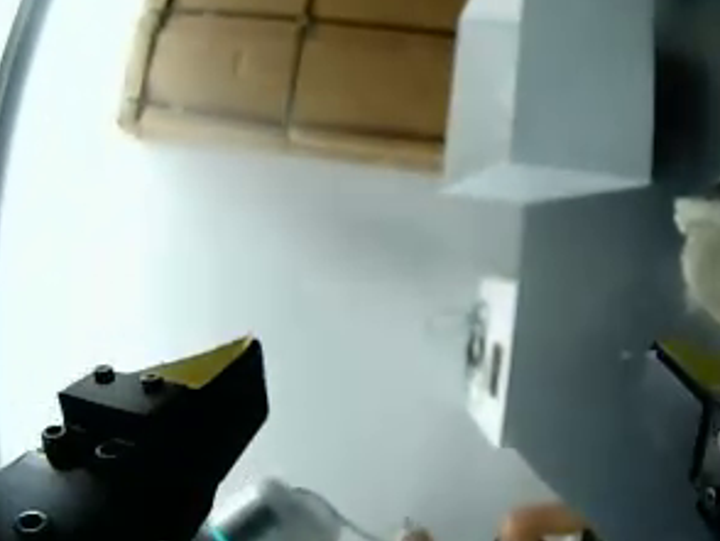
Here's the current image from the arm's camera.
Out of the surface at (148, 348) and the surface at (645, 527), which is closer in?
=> surface at (645, 527)
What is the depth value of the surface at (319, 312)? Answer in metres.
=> 1.7
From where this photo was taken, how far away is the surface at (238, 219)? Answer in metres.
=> 1.7
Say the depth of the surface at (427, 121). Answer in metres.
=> 1.5
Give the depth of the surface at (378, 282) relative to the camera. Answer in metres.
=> 1.7
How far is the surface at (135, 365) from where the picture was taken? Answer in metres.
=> 1.7
